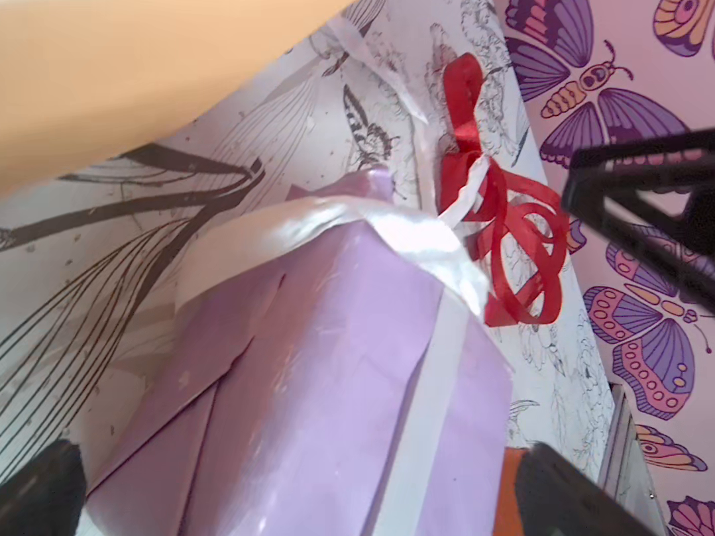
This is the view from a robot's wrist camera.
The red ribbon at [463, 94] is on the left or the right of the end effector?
Right.
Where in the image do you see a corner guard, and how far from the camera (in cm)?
No corner guard in view, so I can't say.
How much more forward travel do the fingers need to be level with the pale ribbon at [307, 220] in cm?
7.1 cm.
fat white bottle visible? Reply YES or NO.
NO.
